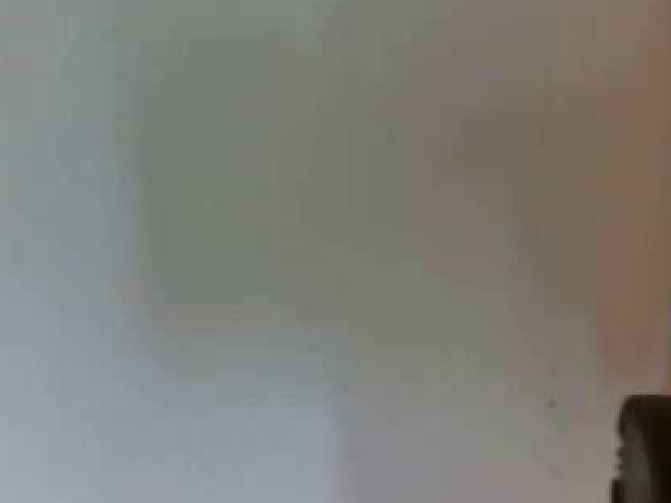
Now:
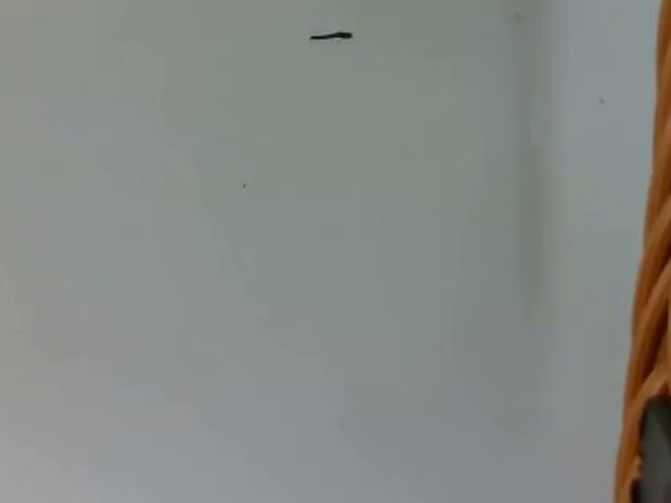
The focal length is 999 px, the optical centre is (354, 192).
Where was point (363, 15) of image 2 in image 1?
out of view
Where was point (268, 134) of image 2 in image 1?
out of view
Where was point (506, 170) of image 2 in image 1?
out of view
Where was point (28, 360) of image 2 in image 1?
out of view
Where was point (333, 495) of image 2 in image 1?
out of view
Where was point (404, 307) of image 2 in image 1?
out of view
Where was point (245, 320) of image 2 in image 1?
out of view
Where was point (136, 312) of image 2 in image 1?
out of view
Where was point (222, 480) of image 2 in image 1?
out of view
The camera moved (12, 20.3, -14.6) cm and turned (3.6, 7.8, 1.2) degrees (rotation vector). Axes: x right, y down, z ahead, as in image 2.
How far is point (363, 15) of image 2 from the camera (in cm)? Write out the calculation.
Match in image 1: out of view, so can't triangulate
Depth ≈ 34.0 cm
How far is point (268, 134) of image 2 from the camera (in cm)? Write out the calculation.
Match in image 1: out of view, so can't triangulate
Depth ≈ 33.5 cm
